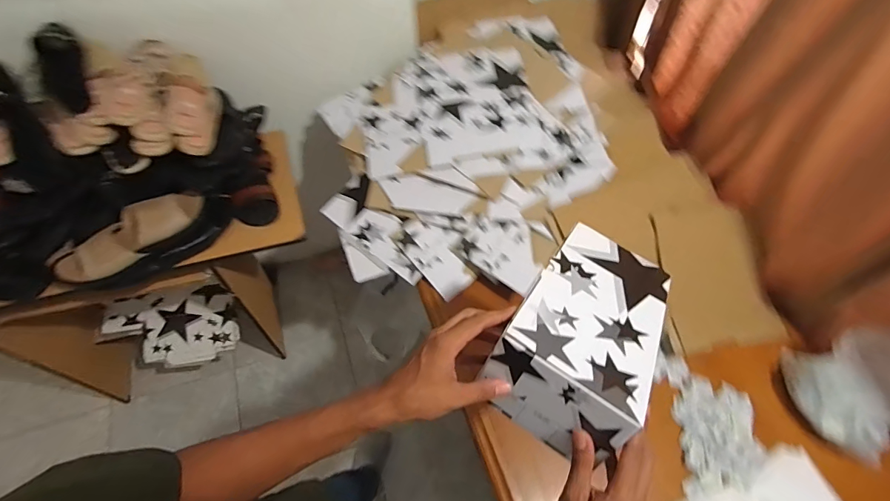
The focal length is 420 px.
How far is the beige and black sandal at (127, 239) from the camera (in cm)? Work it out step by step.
Edge pixels: (63, 282), (188, 195)
Real size: about 32.5 cm
Size in the image = sqrt((188 - 63)^2 + (282 - 195)^2) = 152 px
Distance from the camera = focal length * real size / size in the image = 420 * 32.5 / 152 = 89.8 cm
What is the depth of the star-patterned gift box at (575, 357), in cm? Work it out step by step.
Edge pixels: (641, 256), (539, 439)
Real size: about 25.3 cm
Size in the image = sqrt((641 - 539)^2 + (439 - 256)^2) = 210 px
Distance from the camera = focal length * real size / size in the image = 420 * 25.3 / 210 = 50.6 cm
